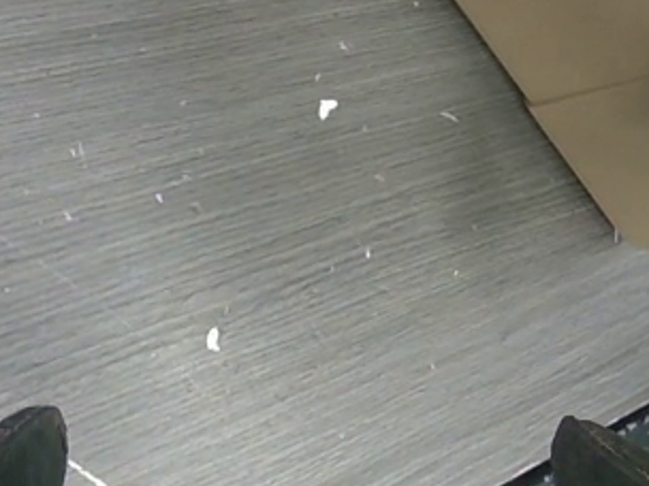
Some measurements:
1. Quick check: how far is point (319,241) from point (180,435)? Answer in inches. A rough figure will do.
4 in
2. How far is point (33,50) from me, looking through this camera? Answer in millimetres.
289 mm
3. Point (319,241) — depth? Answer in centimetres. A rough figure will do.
35 cm
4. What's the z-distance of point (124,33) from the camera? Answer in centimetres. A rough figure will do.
31 cm
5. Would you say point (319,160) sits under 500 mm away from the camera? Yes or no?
yes
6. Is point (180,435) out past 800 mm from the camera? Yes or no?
no
